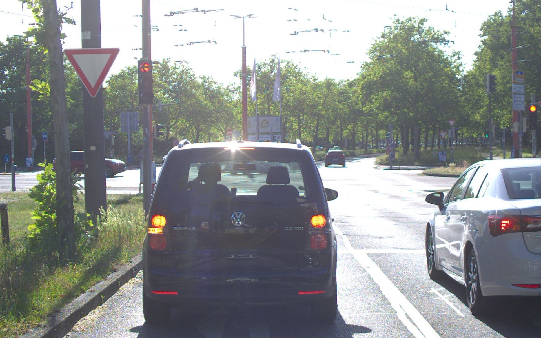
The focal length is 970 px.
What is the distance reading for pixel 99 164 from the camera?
2401 inches

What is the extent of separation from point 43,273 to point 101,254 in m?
2.11

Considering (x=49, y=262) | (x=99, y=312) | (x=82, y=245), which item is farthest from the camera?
(x=82, y=245)

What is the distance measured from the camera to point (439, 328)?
8421mm

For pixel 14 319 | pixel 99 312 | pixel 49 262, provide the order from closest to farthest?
pixel 14 319
pixel 99 312
pixel 49 262

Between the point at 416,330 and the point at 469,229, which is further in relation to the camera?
the point at 469,229

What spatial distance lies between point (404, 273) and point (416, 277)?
0.89 feet

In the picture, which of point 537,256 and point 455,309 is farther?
point 455,309

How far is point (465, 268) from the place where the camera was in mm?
10063

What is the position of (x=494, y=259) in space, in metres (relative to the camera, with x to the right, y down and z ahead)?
(2.01, 0.83, 8.57)

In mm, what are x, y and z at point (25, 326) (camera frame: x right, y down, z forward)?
(-1945, 1276, 7713)

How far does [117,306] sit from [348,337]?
2701 mm

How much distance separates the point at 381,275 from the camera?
12.1 meters

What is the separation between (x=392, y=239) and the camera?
1731 centimetres

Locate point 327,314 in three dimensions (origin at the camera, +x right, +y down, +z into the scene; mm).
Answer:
(509, 1277, 8332)

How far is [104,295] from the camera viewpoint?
964 cm

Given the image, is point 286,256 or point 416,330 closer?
point 286,256

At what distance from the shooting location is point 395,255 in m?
14.7

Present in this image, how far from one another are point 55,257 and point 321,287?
4457 mm

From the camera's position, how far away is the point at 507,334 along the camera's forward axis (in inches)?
323

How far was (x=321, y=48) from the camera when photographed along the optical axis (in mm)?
36542

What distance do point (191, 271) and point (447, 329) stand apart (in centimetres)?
232

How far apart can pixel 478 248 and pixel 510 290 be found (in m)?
1.12
